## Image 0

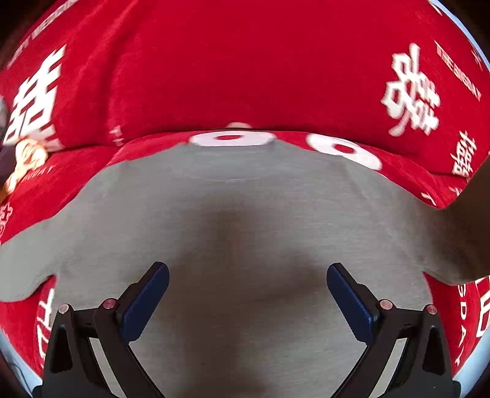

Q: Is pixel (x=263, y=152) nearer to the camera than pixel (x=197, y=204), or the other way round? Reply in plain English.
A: Pixel (x=197, y=204) is closer to the camera.
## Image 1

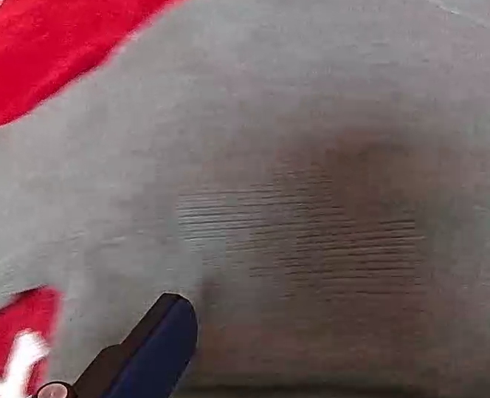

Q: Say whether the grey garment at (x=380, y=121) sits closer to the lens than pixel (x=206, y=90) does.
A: Yes
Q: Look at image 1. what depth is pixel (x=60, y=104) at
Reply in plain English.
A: 23.7 cm, roughly.
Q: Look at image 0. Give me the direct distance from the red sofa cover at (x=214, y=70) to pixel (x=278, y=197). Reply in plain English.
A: Approximately 19.7 cm.
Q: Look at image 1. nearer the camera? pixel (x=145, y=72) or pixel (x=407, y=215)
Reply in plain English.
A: Pretty sure it's pixel (x=407, y=215).
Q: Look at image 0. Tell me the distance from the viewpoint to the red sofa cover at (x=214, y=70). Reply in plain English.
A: About 21.1 cm.
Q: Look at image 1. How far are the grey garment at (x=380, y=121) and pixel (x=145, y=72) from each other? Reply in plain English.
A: 11.8 cm
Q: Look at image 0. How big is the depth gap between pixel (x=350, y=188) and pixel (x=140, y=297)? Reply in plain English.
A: 13.8 cm.
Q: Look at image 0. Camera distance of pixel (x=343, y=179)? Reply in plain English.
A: 22.0 cm or so.
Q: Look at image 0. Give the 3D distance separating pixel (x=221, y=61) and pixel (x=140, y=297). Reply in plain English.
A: I'd say 27.6 cm.
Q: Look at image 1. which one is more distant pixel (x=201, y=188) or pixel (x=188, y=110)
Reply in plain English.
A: Pixel (x=188, y=110) sits farther back.
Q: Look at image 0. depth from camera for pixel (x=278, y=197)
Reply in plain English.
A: Roughly 20.0 cm.
